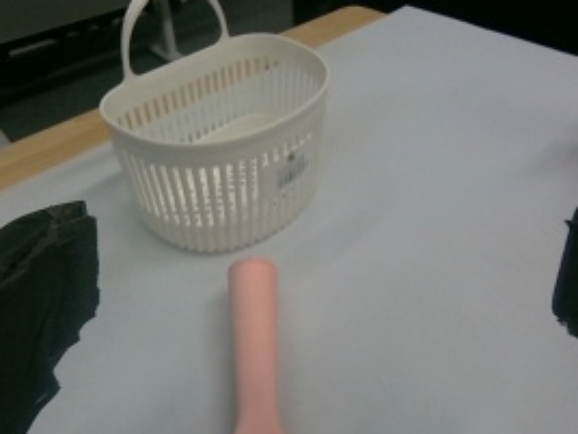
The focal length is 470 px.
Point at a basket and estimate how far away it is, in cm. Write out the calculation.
Pixel: (212, 119)
Opposite edges: (179, 247), (239, 35)
Apparent span = sqrt((239 - 179)^2 + (247 - 35)^2) = 220 px
True span ≈ 16.9 cm
Depth = focal length * true span / apparent span = 470 * 16.9 / 220 = 36.1 cm
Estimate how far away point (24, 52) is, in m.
2.034
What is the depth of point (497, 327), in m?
0.290
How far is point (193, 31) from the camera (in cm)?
224.0
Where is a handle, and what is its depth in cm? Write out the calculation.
Pixel: (253, 273)
Opposite edges: (253, 258), (253, 432)
Apparent span = 432 - 258 = 174 px
True span ≈ 9.7 cm
Depth = focal length * true span / apparent span = 470 * 9.7 / 174 = 26.2 cm
